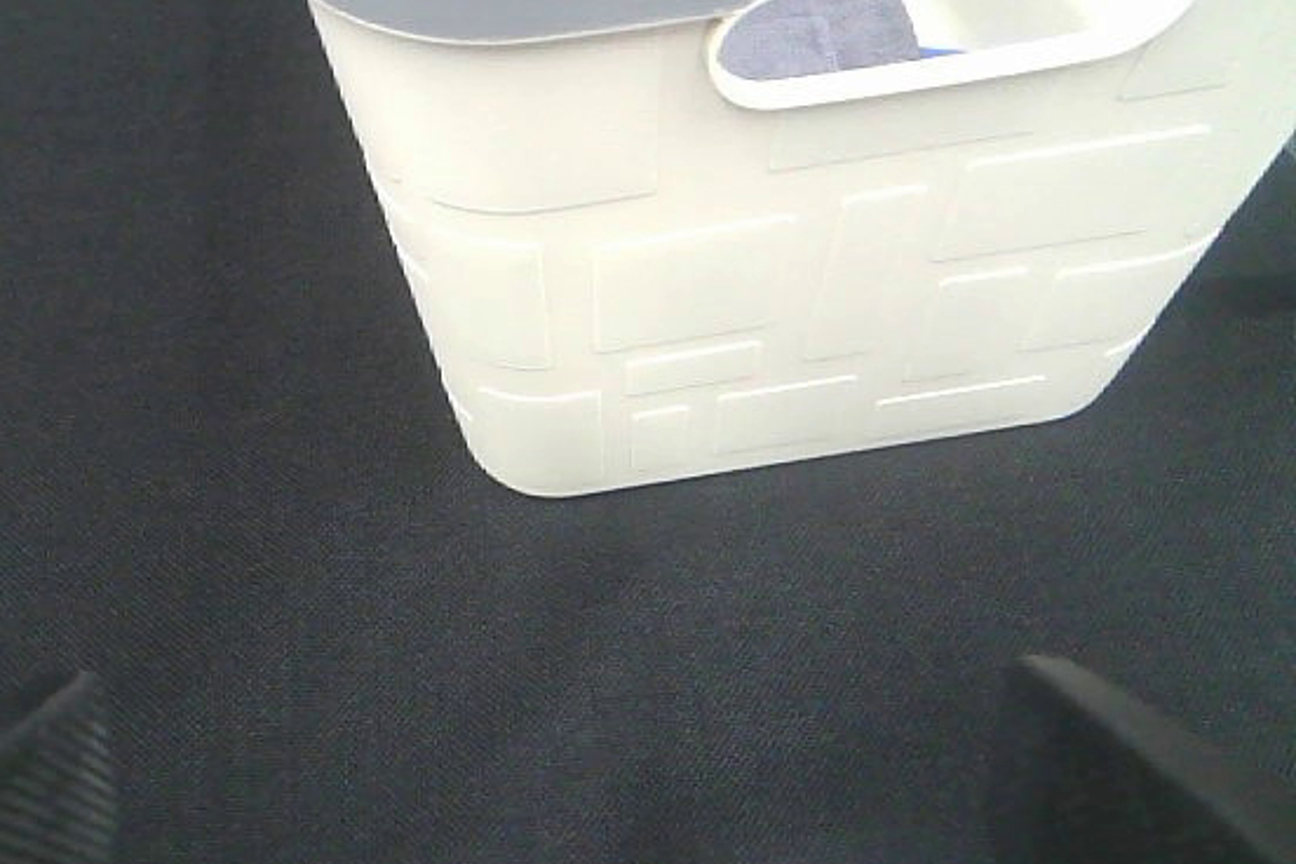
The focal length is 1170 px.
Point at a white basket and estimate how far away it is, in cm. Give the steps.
Position in the image: (682, 268)
Edge pixels: (400, 248), (1254, 181)
Apparent size = sqrt((1254 - 400)^2 + (248 - 181)^2) = 857 px
True size: about 21.0 cm
Depth = focal length * true size / apparent size = 1170 * 21.0 / 857 = 28.7 cm
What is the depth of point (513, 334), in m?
0.305
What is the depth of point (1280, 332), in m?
0.424
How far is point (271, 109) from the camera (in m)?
0.500
